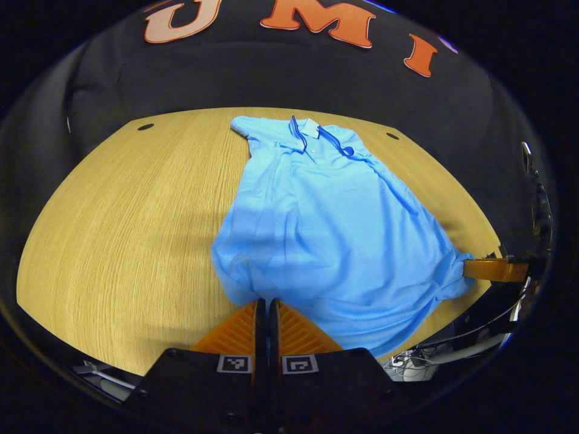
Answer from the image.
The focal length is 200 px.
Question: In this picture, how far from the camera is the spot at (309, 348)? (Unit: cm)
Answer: 7.9

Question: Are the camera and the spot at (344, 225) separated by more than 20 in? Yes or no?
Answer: No.

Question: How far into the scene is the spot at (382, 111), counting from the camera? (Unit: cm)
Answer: 61.4

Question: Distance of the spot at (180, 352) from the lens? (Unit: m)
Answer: 0.056

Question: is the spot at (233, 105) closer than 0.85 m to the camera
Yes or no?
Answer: Yes.

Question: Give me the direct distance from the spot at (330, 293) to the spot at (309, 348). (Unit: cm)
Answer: 10.0

